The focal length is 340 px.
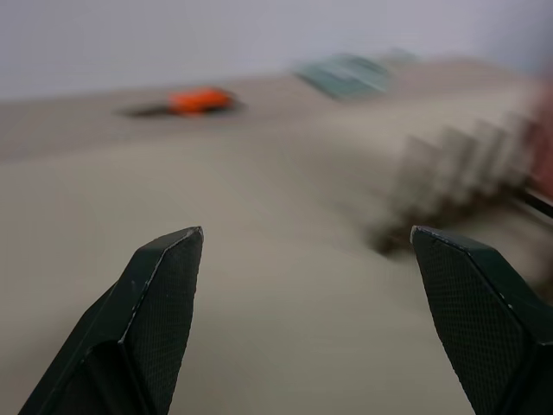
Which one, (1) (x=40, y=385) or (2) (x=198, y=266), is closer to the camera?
(1) (x=40, y=385)

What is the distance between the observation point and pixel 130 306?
0.062 meters

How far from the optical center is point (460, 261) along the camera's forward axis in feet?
0.254

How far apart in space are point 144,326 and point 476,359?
6.8 cm

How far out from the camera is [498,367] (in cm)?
6.5

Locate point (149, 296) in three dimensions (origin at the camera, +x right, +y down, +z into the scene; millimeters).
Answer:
(-25, 17, 66)

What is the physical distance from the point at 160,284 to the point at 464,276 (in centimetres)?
6.6

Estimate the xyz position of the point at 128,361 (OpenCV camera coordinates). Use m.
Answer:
(-0.026, 0.027, 0.059)

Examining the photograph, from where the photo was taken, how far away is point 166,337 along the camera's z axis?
73 millimetres

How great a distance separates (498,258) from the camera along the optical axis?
72 mm

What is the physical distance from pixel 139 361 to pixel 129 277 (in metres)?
0.016

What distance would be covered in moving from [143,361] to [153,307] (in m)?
0.010

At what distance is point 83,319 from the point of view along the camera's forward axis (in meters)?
0.061

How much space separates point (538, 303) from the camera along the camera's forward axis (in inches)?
2.44

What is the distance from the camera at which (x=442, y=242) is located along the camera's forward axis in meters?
0.086

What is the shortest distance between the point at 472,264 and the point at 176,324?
6.8 cm

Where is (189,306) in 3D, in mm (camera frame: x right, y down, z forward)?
(-23, 26, 91)

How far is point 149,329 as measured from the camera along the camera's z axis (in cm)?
6.6
